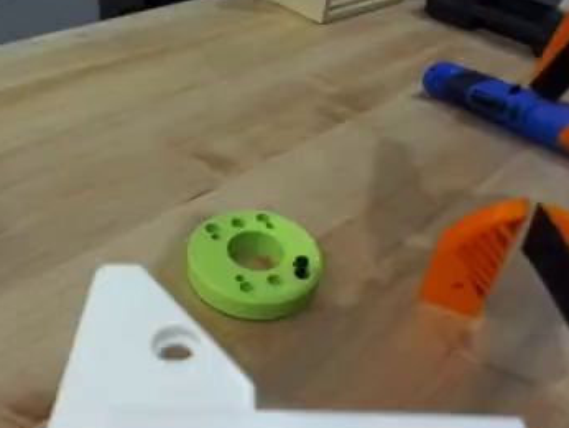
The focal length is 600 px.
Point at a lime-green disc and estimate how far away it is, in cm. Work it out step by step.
Position in the image: (255, 259)
Opposite edges: (188, 265), (321, 265)
Size in pixels = 321 - 188 = 133 px
Real size: about 8.6 cm
Distance from the camera = focal length * real size / size in pixels = 600 * 8.6 / 133 = 38.8 cm
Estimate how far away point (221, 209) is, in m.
0.452
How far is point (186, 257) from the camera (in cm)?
38.9
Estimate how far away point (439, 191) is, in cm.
50.6
